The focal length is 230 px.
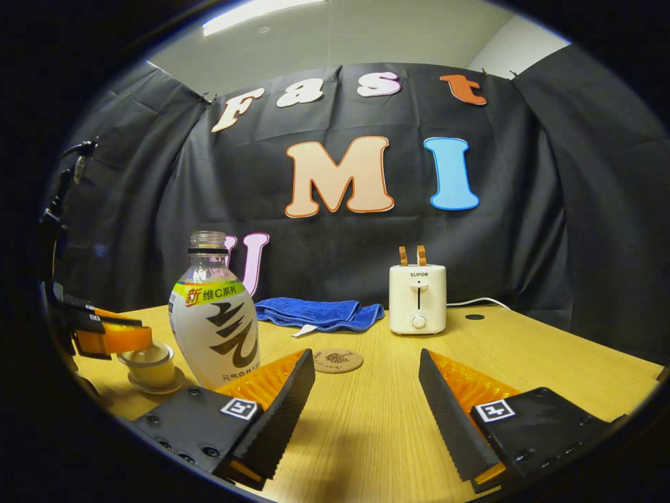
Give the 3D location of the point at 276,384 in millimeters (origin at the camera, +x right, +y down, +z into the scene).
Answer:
(-36, 81, 100)

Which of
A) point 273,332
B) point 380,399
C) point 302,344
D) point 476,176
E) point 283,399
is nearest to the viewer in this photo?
point 283,399

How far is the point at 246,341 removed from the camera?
0.149 metres

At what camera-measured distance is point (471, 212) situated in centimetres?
60.8

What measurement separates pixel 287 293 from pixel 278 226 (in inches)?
11.12

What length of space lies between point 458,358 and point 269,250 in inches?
28.45

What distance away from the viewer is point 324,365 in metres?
0.337

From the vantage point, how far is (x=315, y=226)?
0.770 meters

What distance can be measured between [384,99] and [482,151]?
472 millimetres

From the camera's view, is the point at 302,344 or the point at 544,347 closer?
the point at 544,347

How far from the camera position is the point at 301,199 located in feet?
2.572

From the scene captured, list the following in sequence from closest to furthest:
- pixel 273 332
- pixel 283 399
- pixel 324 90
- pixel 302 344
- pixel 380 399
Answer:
pixel 283 399
pixel 380 399
pixel 302 344
pixel 273 332
pixel 324 90

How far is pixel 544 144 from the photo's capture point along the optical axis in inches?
18.44

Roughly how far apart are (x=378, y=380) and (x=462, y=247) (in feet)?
1.737

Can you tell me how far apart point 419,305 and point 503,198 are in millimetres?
518

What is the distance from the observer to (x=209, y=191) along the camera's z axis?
3.008 ft

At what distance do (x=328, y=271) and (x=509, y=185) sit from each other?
71.4 centimetres

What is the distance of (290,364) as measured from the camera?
4.93 inches

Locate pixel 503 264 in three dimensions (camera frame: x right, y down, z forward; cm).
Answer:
(53.8, 4.5, 57.1)

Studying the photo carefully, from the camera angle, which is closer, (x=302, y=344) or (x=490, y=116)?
(x=302, y=344)

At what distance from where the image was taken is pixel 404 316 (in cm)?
44.2

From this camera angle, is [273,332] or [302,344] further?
[273,332]

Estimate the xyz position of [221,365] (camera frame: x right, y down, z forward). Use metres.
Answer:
(-0.087, 0.090, 0.128)
